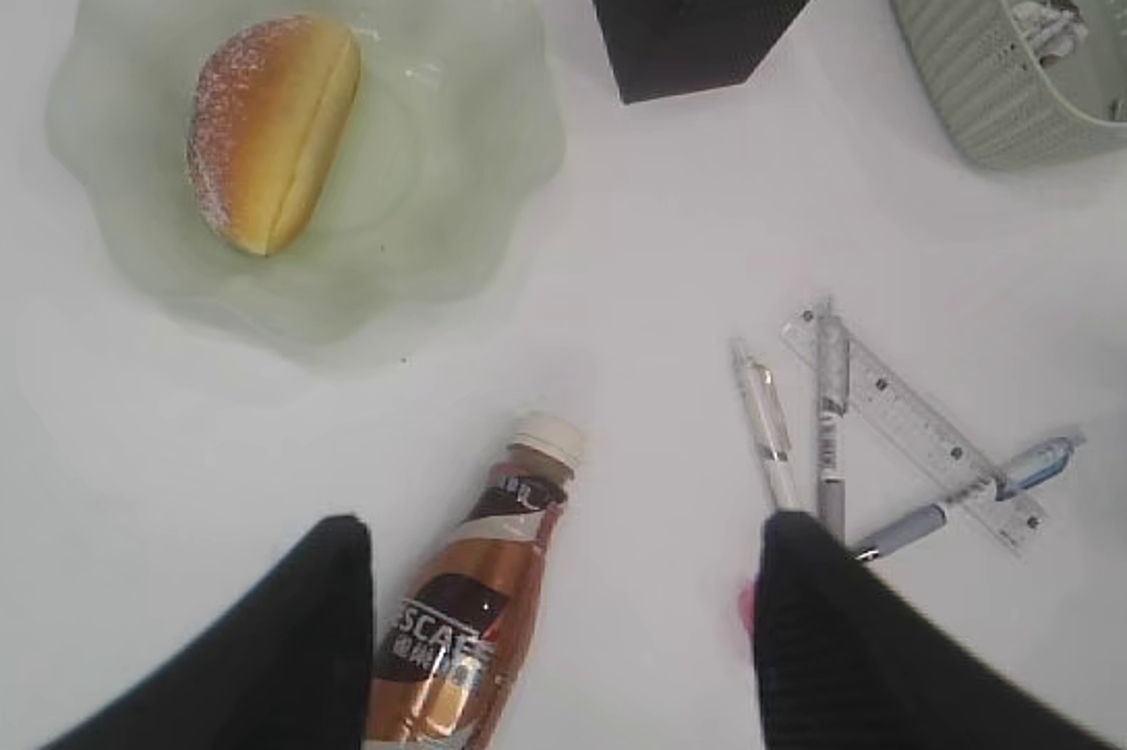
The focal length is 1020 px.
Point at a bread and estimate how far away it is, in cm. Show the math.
Pixel: (278, 92)
Opposite edges: (226, 238), (301, 14)
Span in the image = √((301 - 226)² + (238 - 14)²) = 236 px
Physical span ≈ 10.7 cm
Depth = focal length × physical span / span in the image = 1020 × 10.7 / 236 = 46.2 cm
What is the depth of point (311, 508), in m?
0.456
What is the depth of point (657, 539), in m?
0.483
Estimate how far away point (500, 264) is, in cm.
44.1
